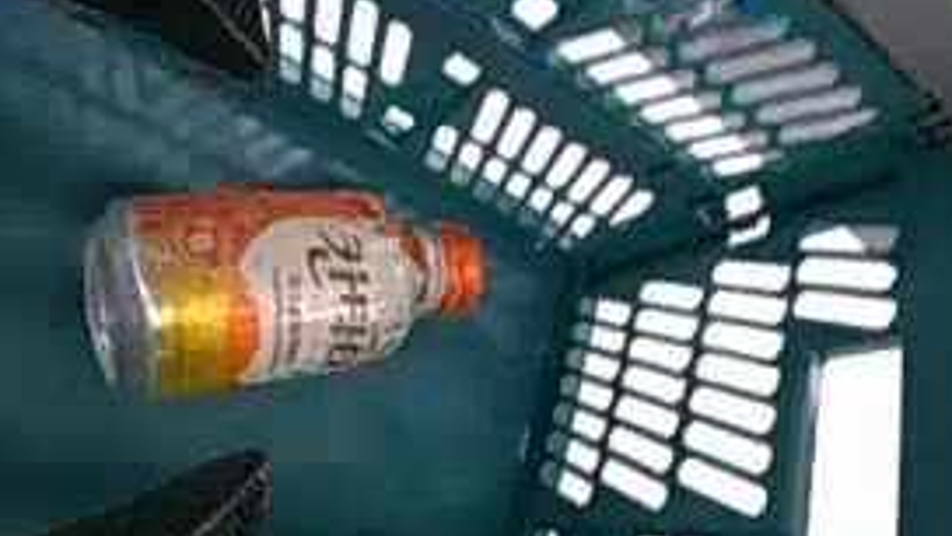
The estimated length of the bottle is 5.5 inches.
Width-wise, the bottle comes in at 2.4 inches.
